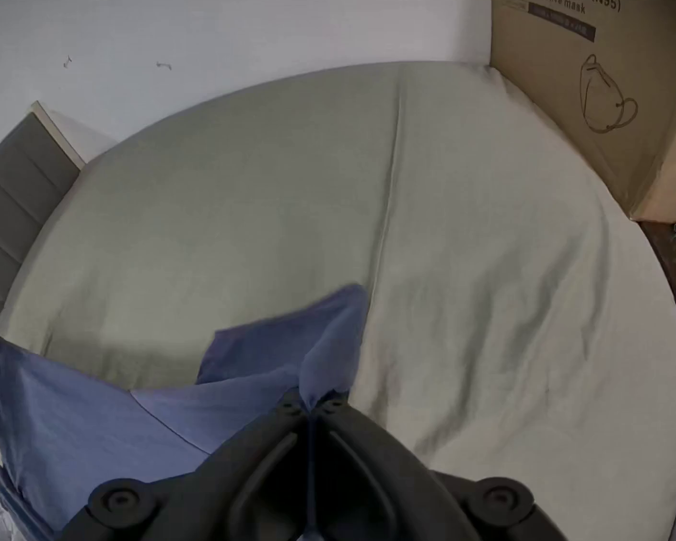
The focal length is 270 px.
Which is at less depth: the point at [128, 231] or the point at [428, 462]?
The closer one is the point at [428, 462].

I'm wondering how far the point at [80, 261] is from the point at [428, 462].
About 610 millimeters, straight-line.

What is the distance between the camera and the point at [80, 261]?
I'd say 358 millimeters.

